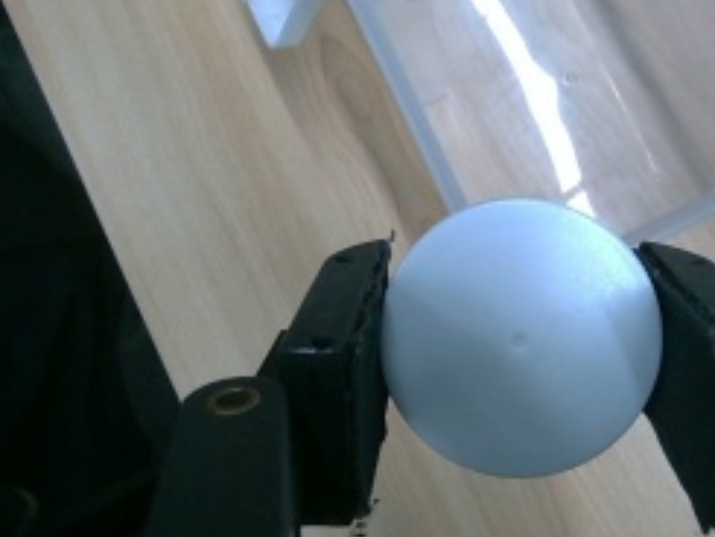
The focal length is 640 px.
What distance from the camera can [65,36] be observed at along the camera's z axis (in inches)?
12.72

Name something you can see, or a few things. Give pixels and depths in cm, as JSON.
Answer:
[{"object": "ball", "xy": [518, 337], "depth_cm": 8.3}]

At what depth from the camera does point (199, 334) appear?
0.980ft

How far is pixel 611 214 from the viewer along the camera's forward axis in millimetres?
262

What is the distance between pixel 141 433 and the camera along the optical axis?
0.384 metres

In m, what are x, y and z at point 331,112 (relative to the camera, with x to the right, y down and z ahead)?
(-0.011, -0.071, 0.292)

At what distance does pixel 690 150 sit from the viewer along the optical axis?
25.6 centimetres

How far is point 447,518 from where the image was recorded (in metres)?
0.269

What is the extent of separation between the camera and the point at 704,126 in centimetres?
25.5

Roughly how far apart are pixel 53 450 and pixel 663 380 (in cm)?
35.3

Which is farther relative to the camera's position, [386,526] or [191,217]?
[191,217]

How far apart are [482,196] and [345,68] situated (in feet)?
0.285

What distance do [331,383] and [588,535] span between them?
23.0 cm

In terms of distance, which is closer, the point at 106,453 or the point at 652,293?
the point at 652,293

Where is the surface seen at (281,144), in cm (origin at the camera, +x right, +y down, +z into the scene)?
(-3.3, -5.7, 29.6)

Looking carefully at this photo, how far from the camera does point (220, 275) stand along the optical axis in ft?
0.979

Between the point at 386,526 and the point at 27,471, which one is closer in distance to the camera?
the point at 386,526
